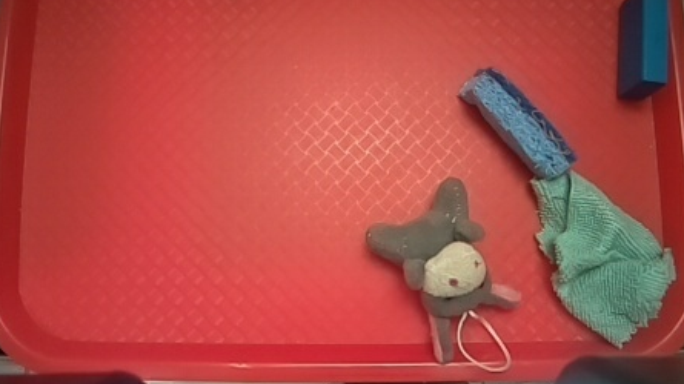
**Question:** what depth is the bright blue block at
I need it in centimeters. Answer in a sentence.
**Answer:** The distance between the lens and the bright blue block is 28.3 centimetres.

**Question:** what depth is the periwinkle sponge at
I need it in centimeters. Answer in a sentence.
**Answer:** The distance between the lens and the periwinkle sponge is 28.1 centimetres.

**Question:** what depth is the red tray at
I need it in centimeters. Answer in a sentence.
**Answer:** The distance between the lens and the red tray is 31.4 centimetres.

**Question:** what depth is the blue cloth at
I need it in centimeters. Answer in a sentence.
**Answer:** The distance between the lens and the blue cloth is 27.6 centimetres.

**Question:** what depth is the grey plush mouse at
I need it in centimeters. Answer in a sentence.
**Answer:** The distance between the lens and the grey plush mouse is 27.1 centimetres.

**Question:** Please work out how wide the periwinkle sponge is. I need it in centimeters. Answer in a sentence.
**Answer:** The periwinkle sponge is roughly 2.5 centimetres across.

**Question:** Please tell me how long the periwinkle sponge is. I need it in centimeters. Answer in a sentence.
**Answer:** Tip to tip, the periwinkle sponge measures about 7.5 centimetres.

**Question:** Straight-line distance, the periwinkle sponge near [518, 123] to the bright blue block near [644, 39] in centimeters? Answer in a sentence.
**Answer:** Taking depth into account, the periwinkle sponge and the bright blue block are 9.2 centimetres apart.

